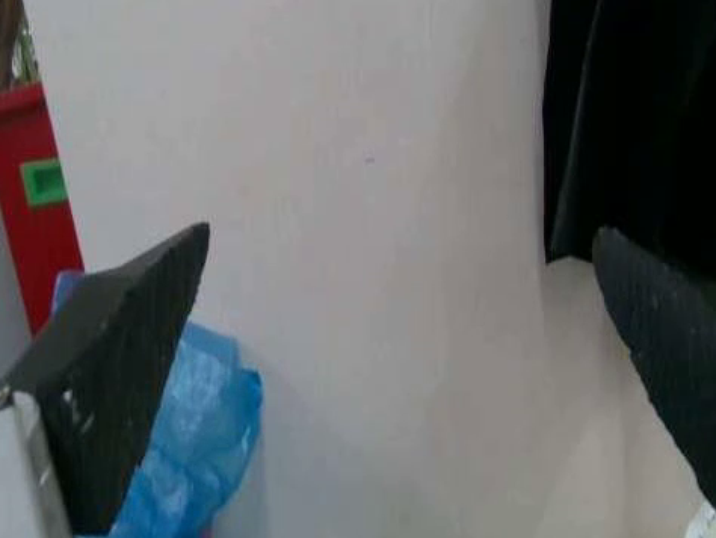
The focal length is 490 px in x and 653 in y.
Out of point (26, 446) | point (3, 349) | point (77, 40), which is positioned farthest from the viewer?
point (3, 349)

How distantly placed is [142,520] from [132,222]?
0.646 ft

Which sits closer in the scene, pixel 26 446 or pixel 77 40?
pixel 26 446

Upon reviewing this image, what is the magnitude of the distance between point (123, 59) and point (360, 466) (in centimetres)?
36.9

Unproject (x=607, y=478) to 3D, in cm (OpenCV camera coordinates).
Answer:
(26.7, 16.7, 52.6)

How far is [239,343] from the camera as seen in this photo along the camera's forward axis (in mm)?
483

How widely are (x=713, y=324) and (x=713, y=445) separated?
0.64 inches

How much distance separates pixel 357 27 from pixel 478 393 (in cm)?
29.1

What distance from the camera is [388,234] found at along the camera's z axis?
18.04 inches

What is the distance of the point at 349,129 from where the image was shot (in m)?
0.434

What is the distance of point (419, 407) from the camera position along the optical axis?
50.3cm

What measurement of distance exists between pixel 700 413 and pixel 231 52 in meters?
0.400

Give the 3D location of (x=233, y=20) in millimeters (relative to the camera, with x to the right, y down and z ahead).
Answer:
(-105, -158, 409)

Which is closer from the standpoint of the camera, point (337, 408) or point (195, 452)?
point (195, 452)

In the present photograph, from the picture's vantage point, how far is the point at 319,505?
529mm

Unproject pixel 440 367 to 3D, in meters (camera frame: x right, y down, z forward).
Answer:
(0.083, 0.074, 0.493)

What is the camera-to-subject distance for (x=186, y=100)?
0.425 m

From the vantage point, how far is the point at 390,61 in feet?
1.378

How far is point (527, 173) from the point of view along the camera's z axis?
446mm

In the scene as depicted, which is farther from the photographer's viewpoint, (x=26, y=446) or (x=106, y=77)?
(x=106, y=77)

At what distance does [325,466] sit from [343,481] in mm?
24

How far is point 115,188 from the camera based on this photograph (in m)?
0.442

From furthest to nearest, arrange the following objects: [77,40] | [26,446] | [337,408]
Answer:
[337,408], [77,40], [26,446]
